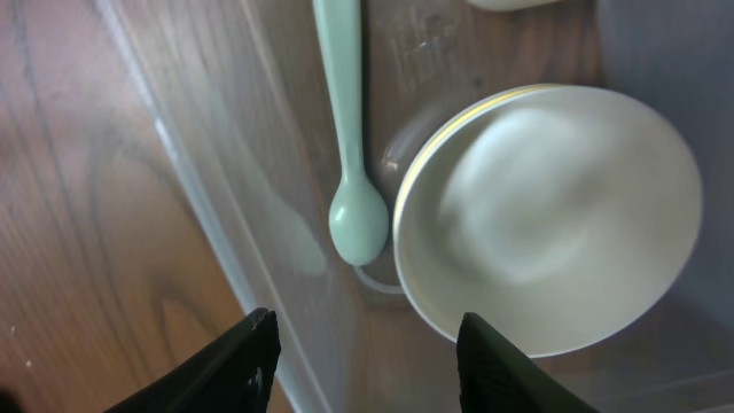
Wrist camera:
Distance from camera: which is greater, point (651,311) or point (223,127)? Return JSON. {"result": "point (651,311)"}
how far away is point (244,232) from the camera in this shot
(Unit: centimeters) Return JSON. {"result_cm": 22.4}
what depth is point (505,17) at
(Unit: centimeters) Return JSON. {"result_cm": 18.3}
